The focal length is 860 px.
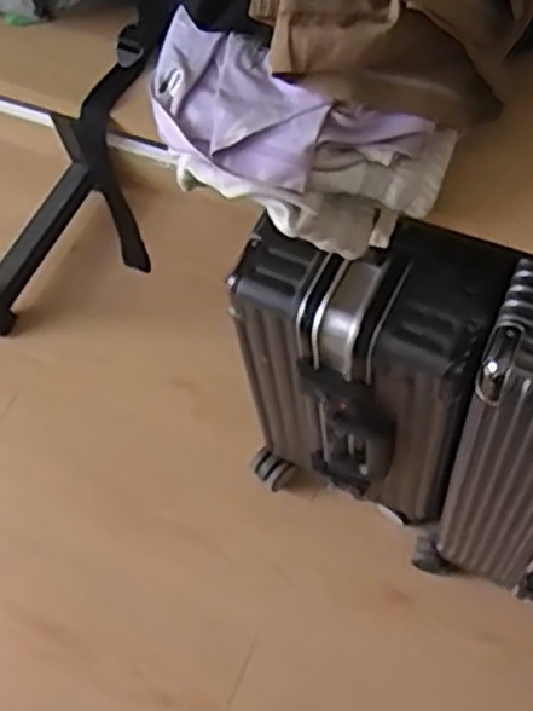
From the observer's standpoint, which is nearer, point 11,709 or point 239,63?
point 239,63

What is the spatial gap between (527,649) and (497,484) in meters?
0.434

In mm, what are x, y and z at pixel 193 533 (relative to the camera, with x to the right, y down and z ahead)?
(-97, 243, 1238)

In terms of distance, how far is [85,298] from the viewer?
4.640 ft

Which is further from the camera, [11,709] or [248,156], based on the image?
[11,709]

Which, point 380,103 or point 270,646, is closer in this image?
point 380,103

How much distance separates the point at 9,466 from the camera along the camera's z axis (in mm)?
1313

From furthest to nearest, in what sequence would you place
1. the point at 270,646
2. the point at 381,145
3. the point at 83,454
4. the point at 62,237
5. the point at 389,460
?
1. the point at 62,237
2. the point at 83,454
3. the point at 270,646
4. the point at 389,460
5. the point at 381,145

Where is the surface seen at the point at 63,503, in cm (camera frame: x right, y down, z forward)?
(-28.6, 20.6, 128.9)

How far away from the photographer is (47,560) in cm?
127.1

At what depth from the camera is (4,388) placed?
1.364m

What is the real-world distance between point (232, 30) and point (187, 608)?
2.708 ft

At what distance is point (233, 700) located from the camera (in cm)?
112.5

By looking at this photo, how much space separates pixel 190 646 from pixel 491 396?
26.34 inches

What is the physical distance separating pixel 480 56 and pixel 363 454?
0.556 meters

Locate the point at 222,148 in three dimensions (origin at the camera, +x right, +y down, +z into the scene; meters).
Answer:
(-0.030, -0.142, 0.579)

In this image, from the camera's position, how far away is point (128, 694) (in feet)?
3.863

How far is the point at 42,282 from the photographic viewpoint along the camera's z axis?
1428mm

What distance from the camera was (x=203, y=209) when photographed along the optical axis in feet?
4.502

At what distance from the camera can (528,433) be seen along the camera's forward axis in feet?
2.267

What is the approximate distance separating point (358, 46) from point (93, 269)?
962mm

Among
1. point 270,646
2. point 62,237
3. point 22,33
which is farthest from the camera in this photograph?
point 62,237

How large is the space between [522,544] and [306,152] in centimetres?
55.8
